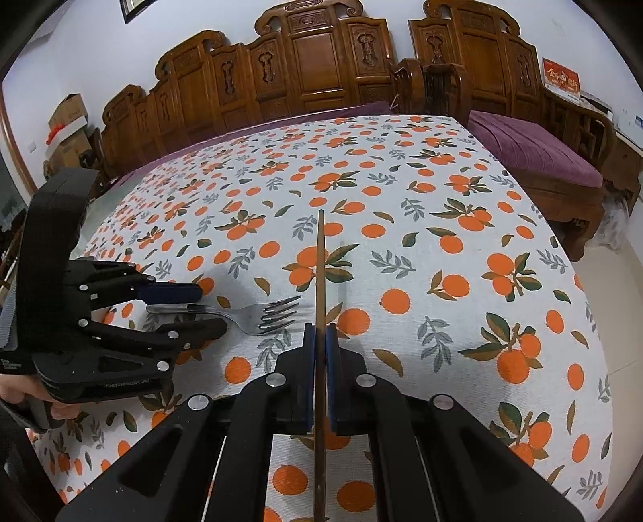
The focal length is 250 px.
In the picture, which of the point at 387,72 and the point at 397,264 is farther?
the point at 387,72

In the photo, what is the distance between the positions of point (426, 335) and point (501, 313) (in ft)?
0.21

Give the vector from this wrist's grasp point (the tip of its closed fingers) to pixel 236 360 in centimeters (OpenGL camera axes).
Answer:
(-6.0, -2.7, -3.3)

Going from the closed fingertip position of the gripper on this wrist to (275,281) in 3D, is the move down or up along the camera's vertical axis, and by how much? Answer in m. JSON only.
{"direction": "up", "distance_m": 0.028}

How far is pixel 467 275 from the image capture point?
169 millimetres

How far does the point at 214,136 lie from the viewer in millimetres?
1125

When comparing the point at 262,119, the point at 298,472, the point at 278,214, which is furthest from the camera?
the point at 262,119

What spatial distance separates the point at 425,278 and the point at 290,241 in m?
0.12

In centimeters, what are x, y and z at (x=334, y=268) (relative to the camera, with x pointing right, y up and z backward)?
(1.2, 0.2, -20.0)

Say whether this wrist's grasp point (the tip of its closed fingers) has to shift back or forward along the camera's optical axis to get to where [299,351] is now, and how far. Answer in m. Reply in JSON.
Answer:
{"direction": "back", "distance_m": 0.031}

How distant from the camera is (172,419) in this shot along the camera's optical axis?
5.4 centimetres

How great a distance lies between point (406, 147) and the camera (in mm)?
330

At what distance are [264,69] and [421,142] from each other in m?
1.04

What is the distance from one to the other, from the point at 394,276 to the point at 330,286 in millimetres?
49

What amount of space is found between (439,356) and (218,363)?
0.15m

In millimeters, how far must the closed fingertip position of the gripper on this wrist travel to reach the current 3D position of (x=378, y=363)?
43

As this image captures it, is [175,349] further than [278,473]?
Yes

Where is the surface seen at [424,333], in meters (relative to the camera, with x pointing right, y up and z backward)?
(0.069, -0.041, -0.149)

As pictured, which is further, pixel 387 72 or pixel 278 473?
pixel 387 72

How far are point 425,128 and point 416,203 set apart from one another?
268 mm

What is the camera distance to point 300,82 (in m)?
0.91

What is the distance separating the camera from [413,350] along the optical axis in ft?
0.47

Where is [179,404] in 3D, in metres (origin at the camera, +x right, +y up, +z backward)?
(-0.105, -0.099, -0.143)

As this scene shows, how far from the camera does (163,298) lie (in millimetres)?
173

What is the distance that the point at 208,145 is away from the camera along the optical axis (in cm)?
99.2

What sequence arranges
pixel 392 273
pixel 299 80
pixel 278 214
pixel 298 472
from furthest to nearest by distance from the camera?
pixel 299 80 → pixel 278 214 → pixel 392 273 → pixel 298 472

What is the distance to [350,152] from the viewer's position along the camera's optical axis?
34.3 cm
